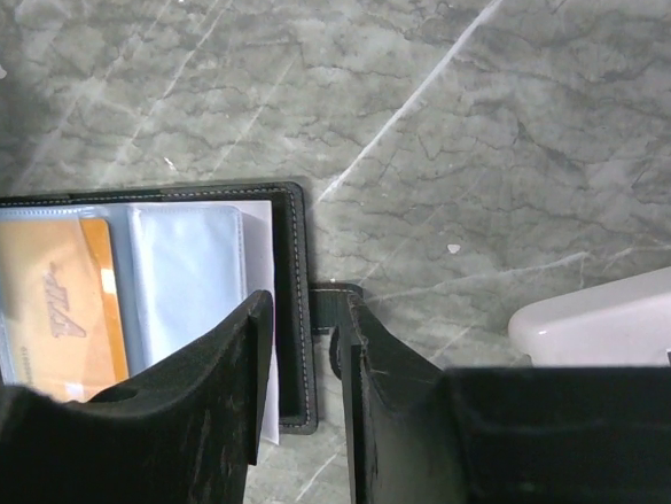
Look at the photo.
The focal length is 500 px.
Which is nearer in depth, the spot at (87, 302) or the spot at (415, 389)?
the spot at (415, 389)
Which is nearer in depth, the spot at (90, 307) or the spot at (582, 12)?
the spot at (582, 12)
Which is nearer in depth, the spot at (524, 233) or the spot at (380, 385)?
the spot at (380, 385)
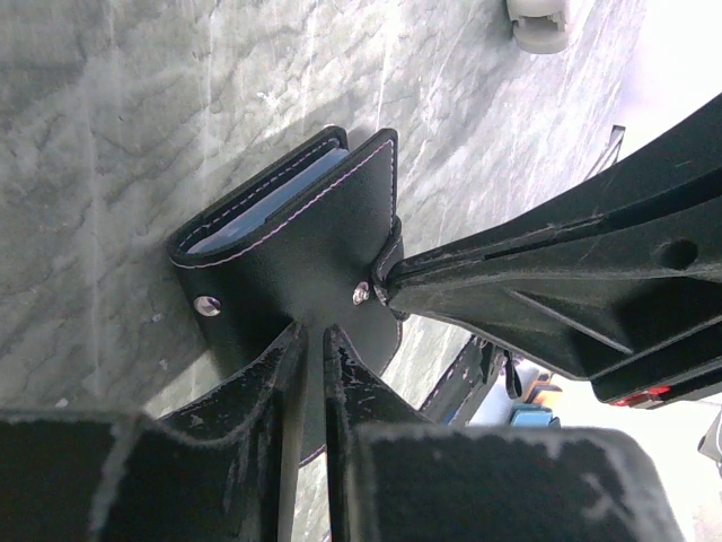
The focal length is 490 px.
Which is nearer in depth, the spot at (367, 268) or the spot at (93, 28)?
the spot at (93, 28)
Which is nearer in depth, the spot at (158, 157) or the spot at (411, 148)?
the spot at (158, 157)
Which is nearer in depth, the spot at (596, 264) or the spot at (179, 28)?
the spot at (179, 28)
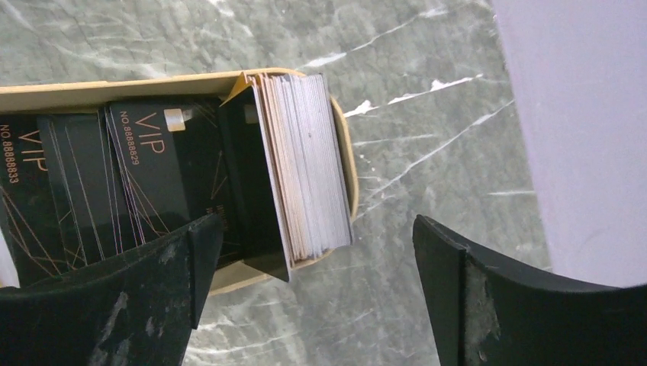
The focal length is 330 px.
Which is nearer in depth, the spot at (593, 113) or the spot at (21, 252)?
the spot at (21, 252)
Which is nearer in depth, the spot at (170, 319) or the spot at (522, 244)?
the spot at (170, 319)
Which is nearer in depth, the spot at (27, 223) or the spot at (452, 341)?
the spot at (452, 341)
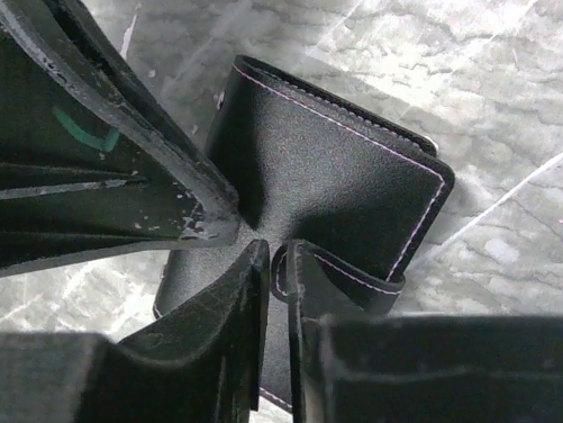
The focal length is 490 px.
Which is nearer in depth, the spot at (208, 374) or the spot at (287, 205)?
the spot at (208, 374)
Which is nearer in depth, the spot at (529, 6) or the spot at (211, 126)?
the spot at (529, 6)
